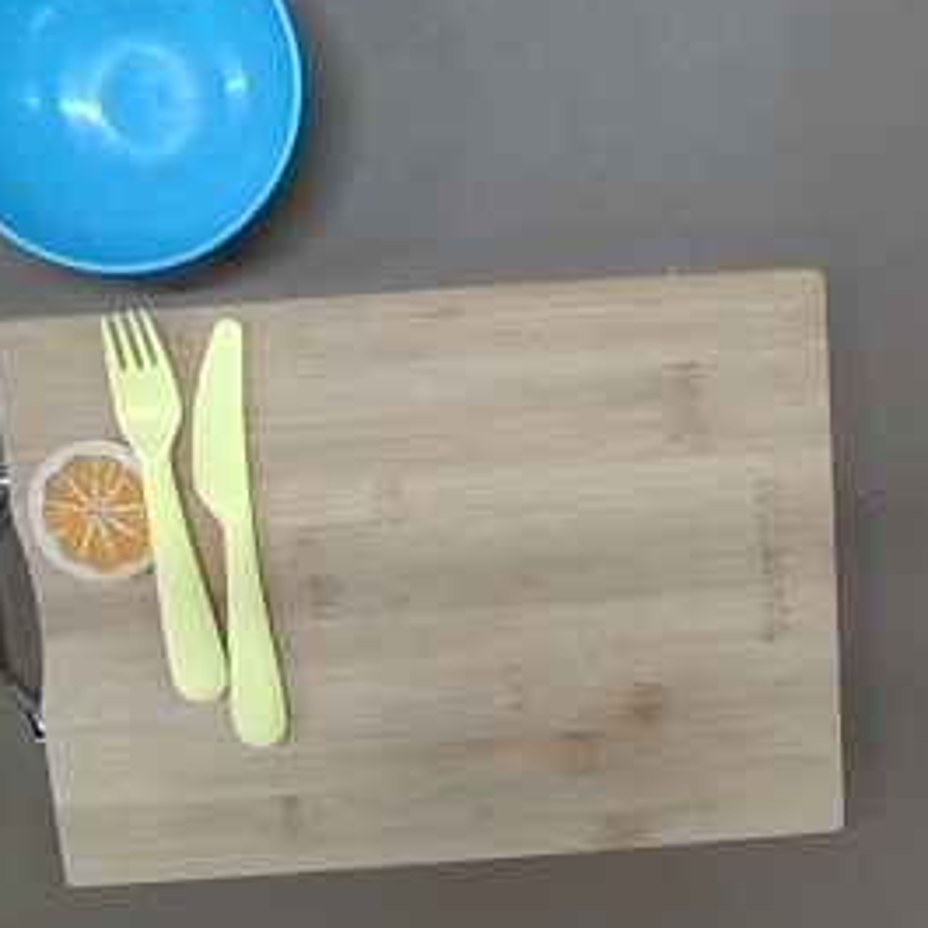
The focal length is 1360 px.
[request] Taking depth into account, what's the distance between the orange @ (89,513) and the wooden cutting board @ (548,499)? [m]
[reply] roughly 0.182 m
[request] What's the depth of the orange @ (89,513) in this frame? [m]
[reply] roughly 0.536 m
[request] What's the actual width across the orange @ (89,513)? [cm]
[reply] roughly 4.6 cm
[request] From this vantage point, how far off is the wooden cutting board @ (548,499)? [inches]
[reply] roughly 21.4 in
